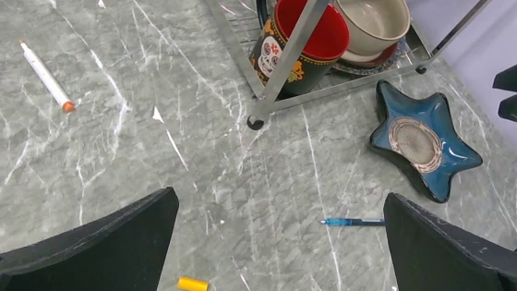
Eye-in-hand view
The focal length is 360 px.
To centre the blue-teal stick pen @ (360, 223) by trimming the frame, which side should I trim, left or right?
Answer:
left
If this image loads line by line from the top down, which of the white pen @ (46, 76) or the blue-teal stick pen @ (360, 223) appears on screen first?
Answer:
the white pen
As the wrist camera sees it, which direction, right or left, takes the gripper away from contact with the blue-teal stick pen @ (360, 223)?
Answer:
left
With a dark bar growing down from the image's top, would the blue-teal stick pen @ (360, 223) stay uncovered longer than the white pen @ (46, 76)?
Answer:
yes
